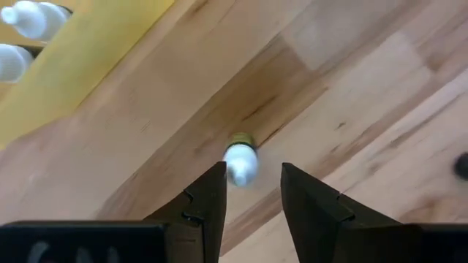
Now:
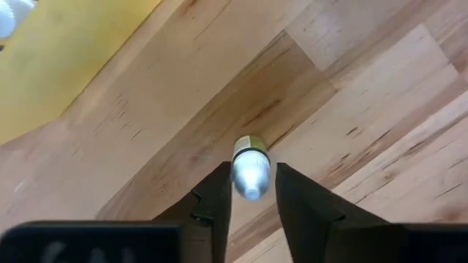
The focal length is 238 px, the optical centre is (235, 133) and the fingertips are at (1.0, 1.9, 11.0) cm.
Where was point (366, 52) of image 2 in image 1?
[351, 55]
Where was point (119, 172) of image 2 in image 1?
[126, 163]
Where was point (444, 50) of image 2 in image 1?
[419, 54]
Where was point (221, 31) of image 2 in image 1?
[223, 34]
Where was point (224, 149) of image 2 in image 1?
[224, 141]
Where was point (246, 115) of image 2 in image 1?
[245, 111]
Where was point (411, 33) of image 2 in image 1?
[389, 39]
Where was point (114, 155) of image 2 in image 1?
[122, 148]
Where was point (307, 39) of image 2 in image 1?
[299, 43]
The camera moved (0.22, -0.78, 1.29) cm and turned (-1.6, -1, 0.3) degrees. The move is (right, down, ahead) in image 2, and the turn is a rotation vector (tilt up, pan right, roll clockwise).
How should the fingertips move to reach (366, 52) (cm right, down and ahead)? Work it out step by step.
Match in image 1: (351, 55)
Lens distortion: small
Corrected for the turn = (351, 55) rotated by (1.6, 1, -0.3) degrees = (357, 46)
Shift in x = 357 - 366 = -9 px, too small to triangulate
Estimated depth ≈ 11.8 cm
Right of the camera = (x - centre x) * depth / focal length = (366 - 235) * 11.8 / 238 = 6.5 cm
Down from the camera = (y - centre y) * depth / focal length = (52 - 133) * 11.8 / 238 = -4.0 cm
Offset = (right, down, depth) - fingertips = (6.5, -4.0, 11.8) - (1.0, 1.9, 11.0) = (5.5, -5.9, 0.8) cm
Between the fingers? no
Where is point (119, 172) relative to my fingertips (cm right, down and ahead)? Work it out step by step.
Match in image 1: (126, 163)
Lens distortion: small
Corrected for the turn = (126, 163) rotated by (1.6, 1, -0.3) degrees = (131, 157)
Shift in y = 157 - 172 = -15 px
Pixels from centre = 157 - 133 = 24 px
Depth = (focal length * move down - pixels from centre * move ahead) / shift = (238 * (-0.78) - 24 * 1.29) / (-15) = (-185.64 - 30.96) / (-15) = -216.6 / (-15) = 14.4 cm
Right of the camera = (x - centre x) * depth / focal length = (119 - 235) * 14.4 / 238 = -7.0 cm
Down from the camera = (y - centre y) * depth / focal length = (172 - 133) * 14.4 / 238 = 2.4 cm
Offset = (right, down, depth) - fingertips = (-7.0, 2.4, 14.4) - (1.0, 1.9, 11.0) = (-8.0, 0.5, 3.4) cm
Between the fingers? no
